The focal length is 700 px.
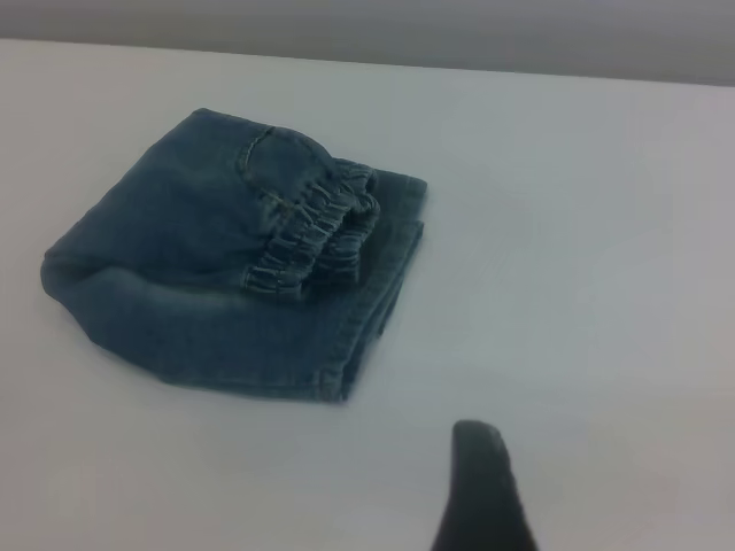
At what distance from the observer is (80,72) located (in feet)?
2.558

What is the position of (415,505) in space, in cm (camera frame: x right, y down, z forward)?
(3.5, 14.5, 45.2)

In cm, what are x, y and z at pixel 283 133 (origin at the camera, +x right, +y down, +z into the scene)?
(-6.3, -12.1, 57.2)

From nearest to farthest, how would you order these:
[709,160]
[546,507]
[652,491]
[546,507] < [652,491] < [709,160]

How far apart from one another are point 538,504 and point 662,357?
460 millimetres

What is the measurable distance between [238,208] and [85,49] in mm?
409

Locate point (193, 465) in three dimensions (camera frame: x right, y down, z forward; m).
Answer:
(-0.113, 0.125, 0.476)

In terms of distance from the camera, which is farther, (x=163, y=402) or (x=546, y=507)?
(x=163, y=402)

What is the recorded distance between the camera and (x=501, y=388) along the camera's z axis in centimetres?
50.2

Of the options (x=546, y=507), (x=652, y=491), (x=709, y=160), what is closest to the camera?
(x=546, y=507)

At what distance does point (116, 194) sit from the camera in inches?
22.58

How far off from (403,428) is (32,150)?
471mm

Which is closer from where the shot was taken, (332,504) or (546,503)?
(546,503)

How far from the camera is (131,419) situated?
0.500m

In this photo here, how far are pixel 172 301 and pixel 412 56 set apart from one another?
43.7 cm

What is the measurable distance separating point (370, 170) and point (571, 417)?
0.833ft

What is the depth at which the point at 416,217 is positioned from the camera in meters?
0.596

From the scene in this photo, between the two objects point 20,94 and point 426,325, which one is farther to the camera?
point 20,94

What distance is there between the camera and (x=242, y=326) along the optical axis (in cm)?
51.6

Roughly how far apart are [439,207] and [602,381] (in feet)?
0.685

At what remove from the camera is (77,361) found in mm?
533

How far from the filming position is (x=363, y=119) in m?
0.705

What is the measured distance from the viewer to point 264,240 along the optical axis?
0.523 meters
